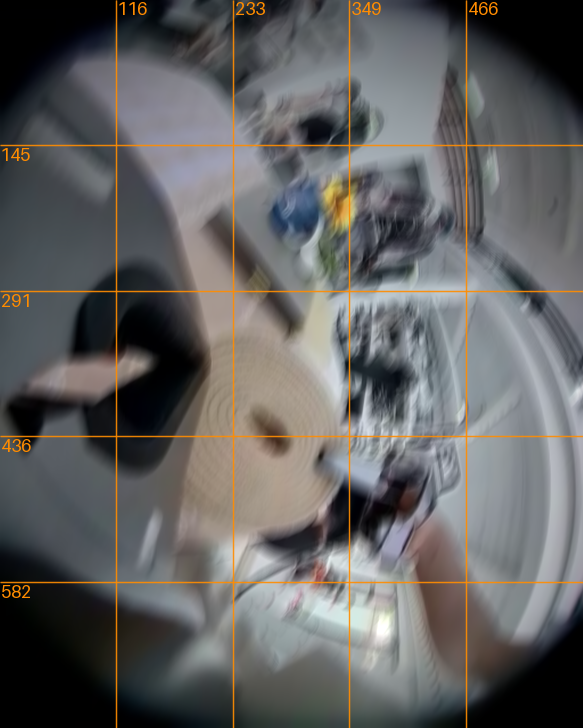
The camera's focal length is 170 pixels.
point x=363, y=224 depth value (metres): 0.946
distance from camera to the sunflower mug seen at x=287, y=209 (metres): 0.210
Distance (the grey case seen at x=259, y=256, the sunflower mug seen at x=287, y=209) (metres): 0.094
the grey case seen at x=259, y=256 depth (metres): 0.213
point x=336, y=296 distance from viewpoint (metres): 2.702
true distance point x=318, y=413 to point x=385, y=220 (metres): 1.386
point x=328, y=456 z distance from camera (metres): 0.161
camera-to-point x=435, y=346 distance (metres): 1.760
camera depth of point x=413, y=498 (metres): 0.132
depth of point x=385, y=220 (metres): 0.886
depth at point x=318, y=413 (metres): 0.182
